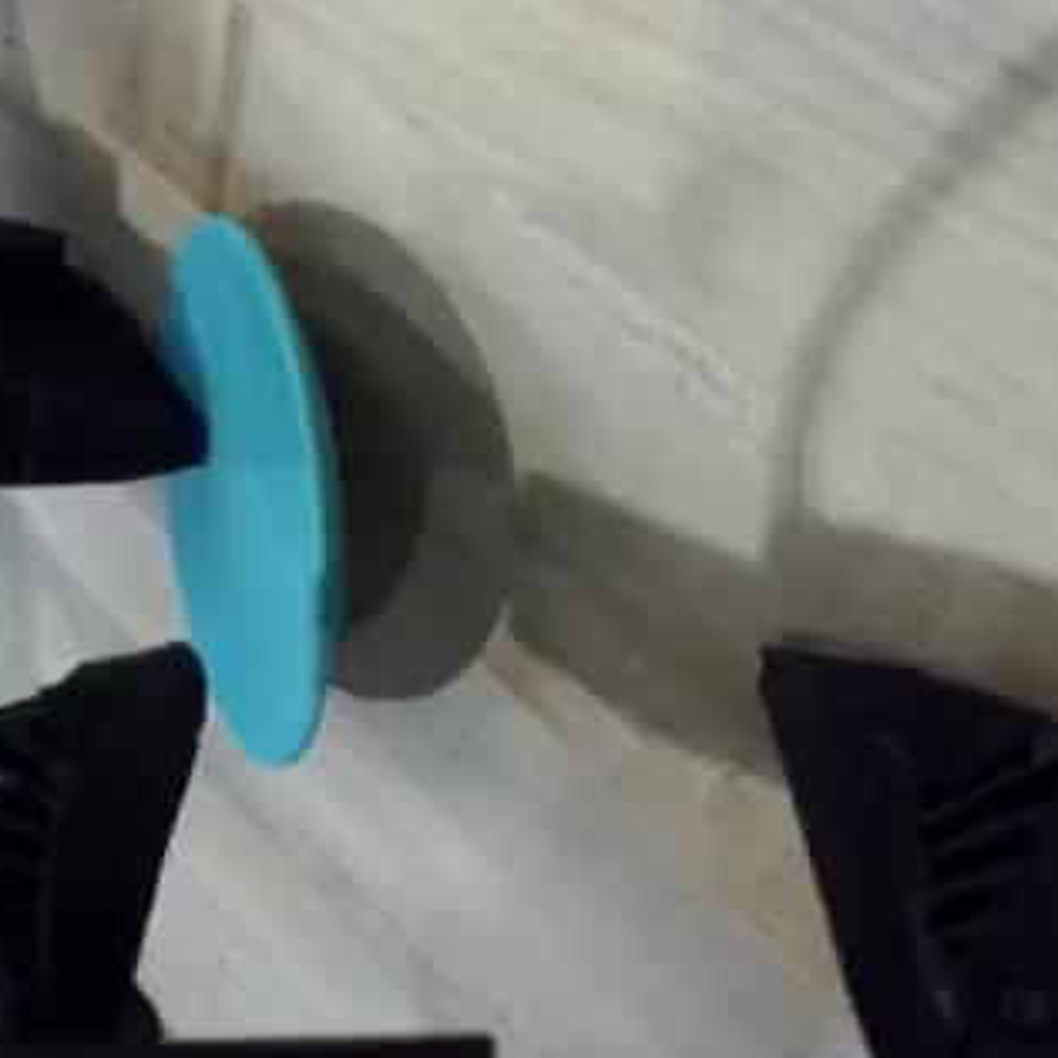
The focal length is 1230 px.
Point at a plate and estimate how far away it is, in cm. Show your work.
Pixel: (253, 502)
Endpoints: (253, 236), (253, 757)
Size in pixels = 757 - 236 = 521 px
Actual size ≈ 10.9 cm
Distance from the camera = focal length · actual size / size in pixels = 1230 · 10.9 / 521 = 25.7 cm
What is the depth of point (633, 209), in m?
0.203
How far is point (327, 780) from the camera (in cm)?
31.8
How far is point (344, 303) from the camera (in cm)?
25.6
